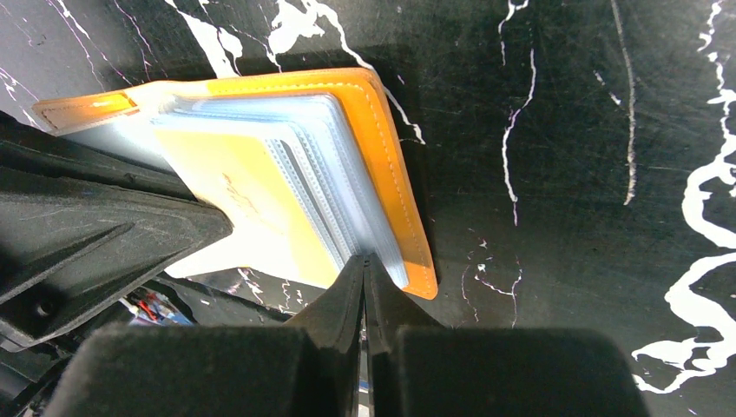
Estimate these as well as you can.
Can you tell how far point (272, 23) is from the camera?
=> about 0.100 metres
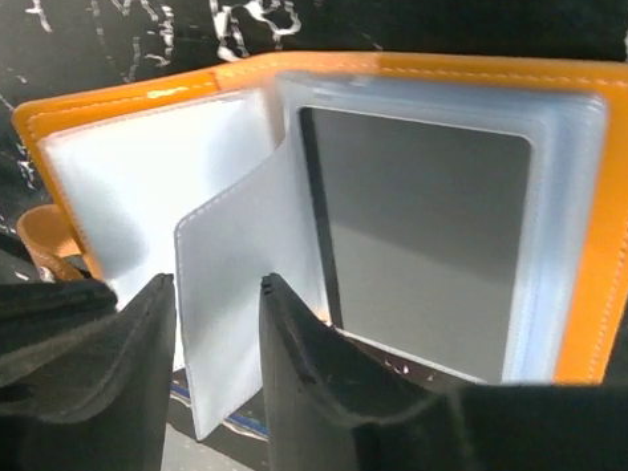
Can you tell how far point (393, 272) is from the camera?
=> about 0.163 metres
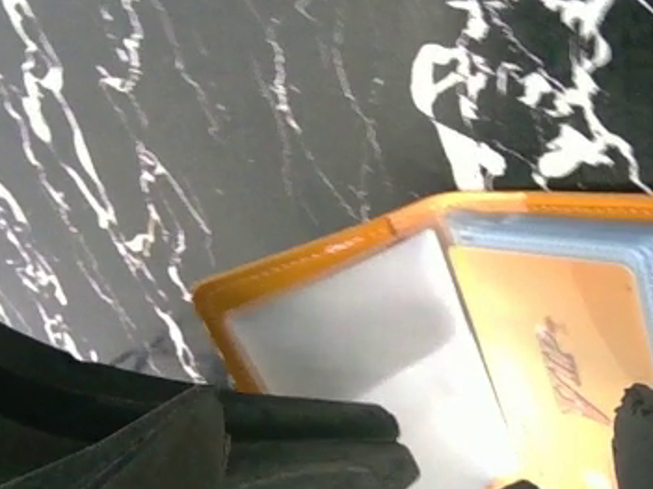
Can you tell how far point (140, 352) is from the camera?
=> about 0.431 metres
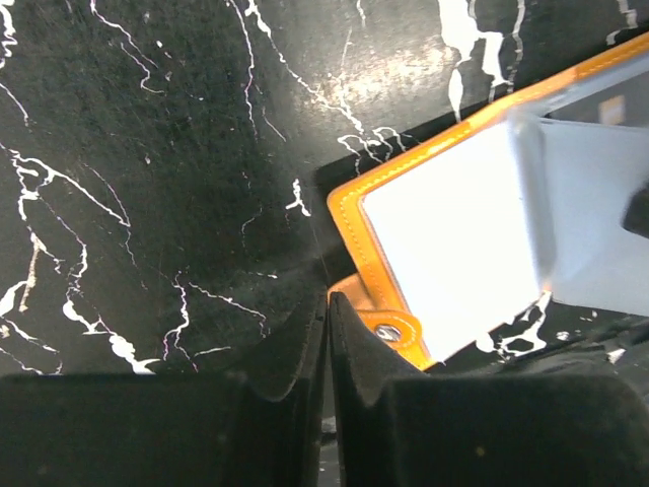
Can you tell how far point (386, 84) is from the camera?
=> about 0.149 metres
